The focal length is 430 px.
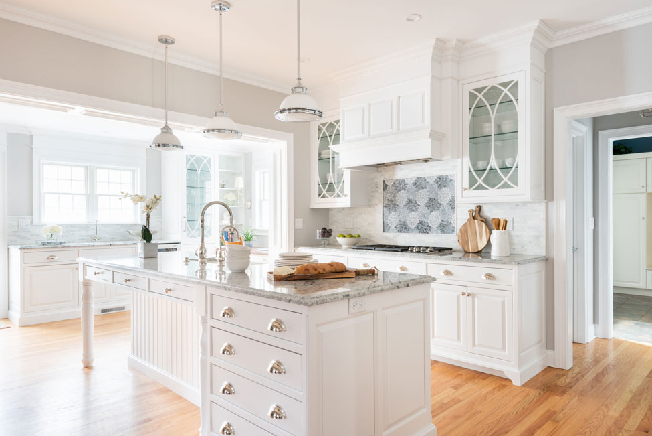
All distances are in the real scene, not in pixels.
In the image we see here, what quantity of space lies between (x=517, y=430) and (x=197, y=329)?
2.04m

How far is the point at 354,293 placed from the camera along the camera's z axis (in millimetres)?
1968

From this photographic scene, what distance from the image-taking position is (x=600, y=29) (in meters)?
3.33

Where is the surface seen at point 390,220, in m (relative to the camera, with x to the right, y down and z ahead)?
(0.70, 0.03, 4.75)

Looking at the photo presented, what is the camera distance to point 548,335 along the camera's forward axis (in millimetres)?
3622

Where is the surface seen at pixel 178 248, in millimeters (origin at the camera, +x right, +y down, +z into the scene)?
(-2229, 456, 6578)

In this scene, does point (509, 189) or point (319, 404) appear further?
point (509, 189)

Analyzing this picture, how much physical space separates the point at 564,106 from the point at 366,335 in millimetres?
2697

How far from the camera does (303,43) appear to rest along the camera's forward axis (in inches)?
148

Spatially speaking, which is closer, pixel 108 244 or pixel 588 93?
pixel 588 93

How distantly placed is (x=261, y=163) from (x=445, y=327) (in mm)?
4744

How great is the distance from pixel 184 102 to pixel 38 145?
316cm

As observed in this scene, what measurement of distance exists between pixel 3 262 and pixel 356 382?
5.53m

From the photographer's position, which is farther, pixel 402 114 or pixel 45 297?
pixel 45 297

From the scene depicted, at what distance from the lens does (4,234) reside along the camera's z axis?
5.55m

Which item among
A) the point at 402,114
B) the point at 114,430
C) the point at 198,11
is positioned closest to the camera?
the point at 114,430

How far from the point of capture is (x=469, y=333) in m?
3.50

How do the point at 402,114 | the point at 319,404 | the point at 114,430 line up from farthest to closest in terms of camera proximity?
the point at 402,114 > the point at 114,430 > the point at 319,404

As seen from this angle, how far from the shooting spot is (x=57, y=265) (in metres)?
5.39

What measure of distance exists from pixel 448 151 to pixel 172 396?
9.73ft

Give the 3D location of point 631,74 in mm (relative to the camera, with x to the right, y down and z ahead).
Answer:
(2244, -1051, 3198)

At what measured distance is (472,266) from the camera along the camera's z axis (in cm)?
346

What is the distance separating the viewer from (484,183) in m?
3.74
